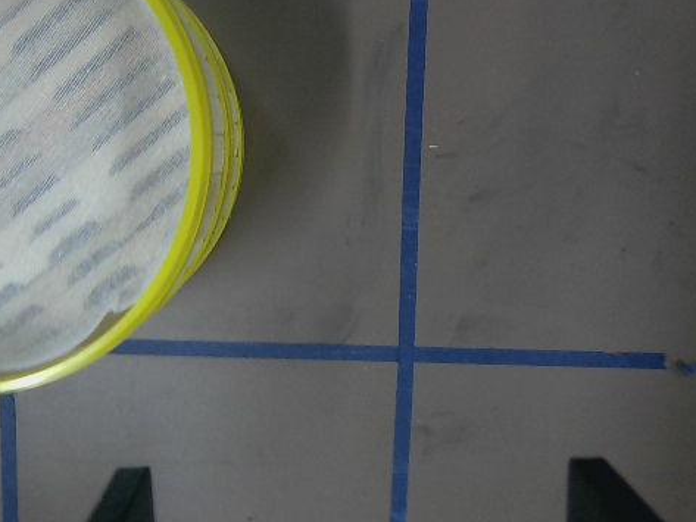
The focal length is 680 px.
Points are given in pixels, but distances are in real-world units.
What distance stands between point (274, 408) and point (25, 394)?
0.504ft

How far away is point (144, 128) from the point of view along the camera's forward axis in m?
0.301

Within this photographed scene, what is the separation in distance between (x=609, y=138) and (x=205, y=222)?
242 millimetres

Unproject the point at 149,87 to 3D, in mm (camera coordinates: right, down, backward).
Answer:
(-89, -78, -297)

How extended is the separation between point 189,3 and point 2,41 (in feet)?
0.380

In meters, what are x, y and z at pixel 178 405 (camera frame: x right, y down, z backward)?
(-0.104, 0.088, -0.417)

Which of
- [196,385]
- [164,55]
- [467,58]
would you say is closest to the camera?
[164,55]

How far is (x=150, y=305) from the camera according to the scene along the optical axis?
0.281m

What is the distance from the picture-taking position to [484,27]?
0.383m

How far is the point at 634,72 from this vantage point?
0.389 m

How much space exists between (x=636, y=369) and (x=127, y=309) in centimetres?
29.8

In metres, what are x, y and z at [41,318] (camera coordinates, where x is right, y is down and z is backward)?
(-0.143, 0.027, -0.313)

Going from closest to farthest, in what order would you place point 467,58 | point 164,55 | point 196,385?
point 164,55 < point 467,58 < point 196,385

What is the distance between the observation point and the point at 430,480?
42.9 centimetres

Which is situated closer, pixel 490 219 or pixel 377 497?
pixel 490 219

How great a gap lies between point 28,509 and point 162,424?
4.10 inches

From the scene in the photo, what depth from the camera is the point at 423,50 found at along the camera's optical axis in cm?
38.4

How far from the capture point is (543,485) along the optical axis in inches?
16.96

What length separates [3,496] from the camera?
1.393ft

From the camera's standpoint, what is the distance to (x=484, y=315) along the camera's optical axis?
0.412 m

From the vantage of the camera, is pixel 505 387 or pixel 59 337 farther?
pixel 505 387

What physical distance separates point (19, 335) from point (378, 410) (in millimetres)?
211

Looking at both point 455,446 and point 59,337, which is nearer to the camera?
point 59,337
